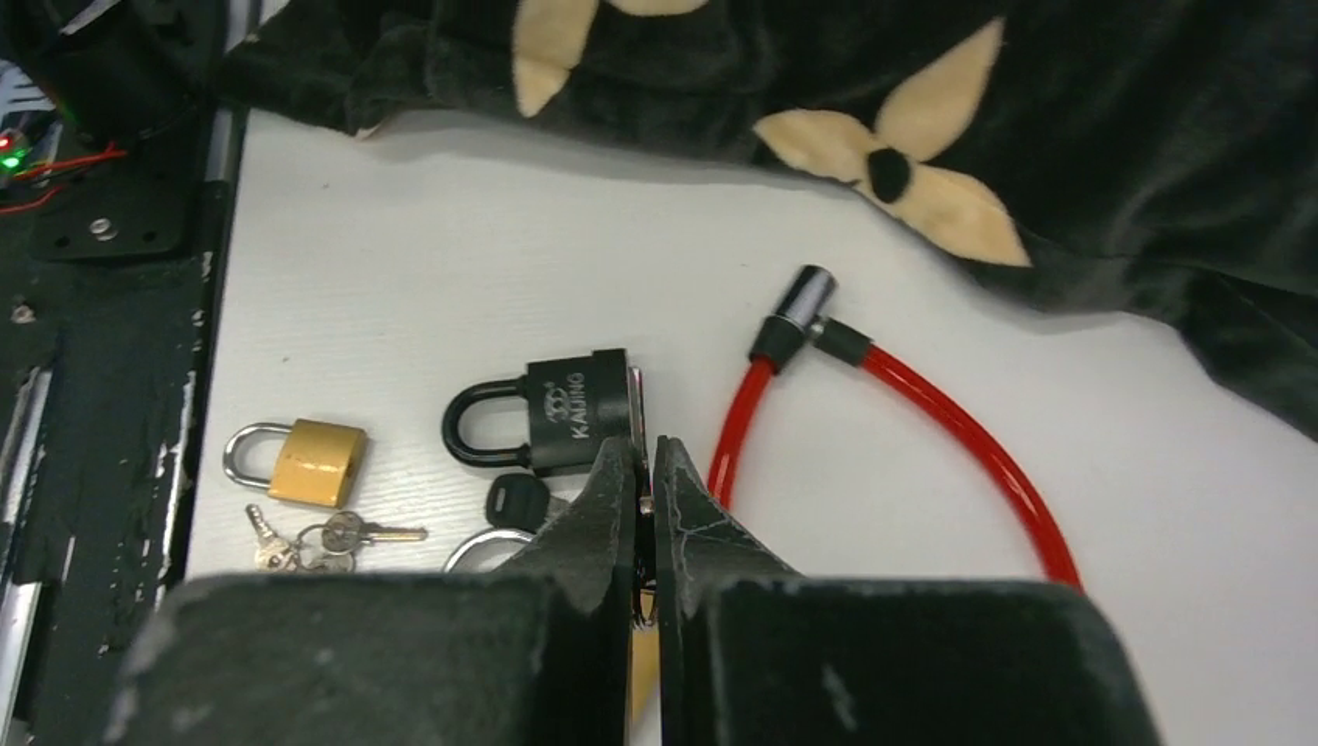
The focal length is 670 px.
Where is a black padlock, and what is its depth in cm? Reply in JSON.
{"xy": [578, 392], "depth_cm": 30.2}
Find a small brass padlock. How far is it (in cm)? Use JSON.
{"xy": [313, 474], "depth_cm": 29.3}
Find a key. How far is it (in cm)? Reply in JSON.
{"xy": [524, 505], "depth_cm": 29.9}
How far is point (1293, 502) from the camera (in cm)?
33.7
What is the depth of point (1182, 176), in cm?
30.3
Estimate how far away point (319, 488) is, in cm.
29.2
